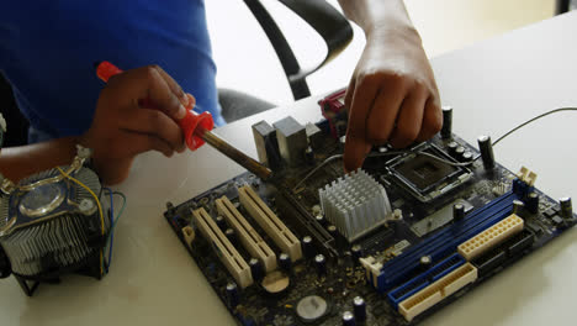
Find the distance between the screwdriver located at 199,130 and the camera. 62.0 centimeters.
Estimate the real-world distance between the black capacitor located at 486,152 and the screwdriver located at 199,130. 21.3 centimeters.
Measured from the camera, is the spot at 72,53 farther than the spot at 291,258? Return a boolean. True
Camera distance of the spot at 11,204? 54.6 centimeters.
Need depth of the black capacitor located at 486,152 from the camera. 58.9 centimeters.
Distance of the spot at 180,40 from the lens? 72.2 centimeters.
